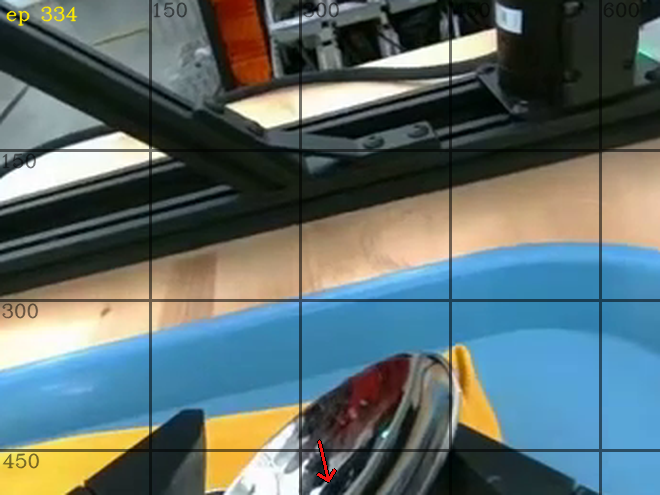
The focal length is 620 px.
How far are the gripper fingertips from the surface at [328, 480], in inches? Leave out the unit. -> 0.8
